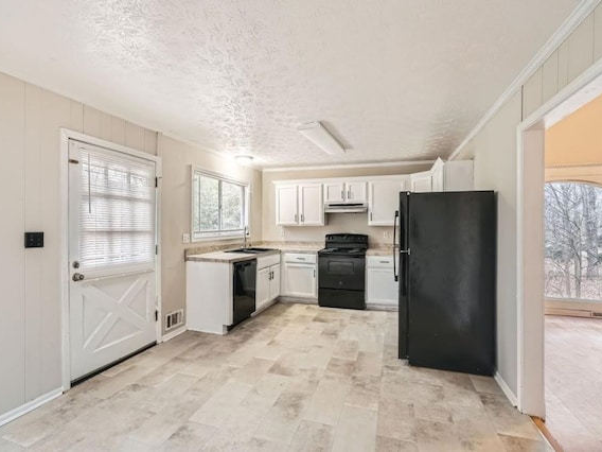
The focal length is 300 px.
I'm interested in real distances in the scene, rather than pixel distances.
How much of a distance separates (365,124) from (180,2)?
227cm

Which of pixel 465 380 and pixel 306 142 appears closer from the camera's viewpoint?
pixel 465 380

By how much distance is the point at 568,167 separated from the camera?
4.52 m

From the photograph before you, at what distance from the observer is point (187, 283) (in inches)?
154

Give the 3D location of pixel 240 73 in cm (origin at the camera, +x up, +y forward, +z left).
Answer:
(108, 215, 43)

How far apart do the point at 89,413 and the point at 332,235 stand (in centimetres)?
410

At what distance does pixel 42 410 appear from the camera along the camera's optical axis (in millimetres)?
2223

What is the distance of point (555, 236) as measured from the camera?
4707 mm

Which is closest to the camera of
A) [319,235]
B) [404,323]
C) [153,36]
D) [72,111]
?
[153,36]

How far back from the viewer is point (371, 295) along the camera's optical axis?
486cm

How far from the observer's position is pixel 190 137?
377 centimetres

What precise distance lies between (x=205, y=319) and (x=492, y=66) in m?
3.85

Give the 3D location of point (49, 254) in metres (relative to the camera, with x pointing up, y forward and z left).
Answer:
(-0.22, 2.37, 1.98)

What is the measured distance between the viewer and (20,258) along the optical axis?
86.2 inches

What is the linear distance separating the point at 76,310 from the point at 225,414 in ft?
5.12

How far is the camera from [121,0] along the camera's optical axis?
4.65 feet

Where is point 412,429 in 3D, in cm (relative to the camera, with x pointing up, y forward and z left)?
(-135, 203, -75)

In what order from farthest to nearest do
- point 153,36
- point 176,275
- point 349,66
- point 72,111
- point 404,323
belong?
point 176,275
point 404,323
point 72,111
point 349,66
point 153,36

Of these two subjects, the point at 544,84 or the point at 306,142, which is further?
the point at 306,142

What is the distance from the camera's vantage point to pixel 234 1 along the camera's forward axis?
4.72ft

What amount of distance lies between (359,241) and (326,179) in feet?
4.05

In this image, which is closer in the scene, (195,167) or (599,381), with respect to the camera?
(599,381)

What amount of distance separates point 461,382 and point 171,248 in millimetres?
3326
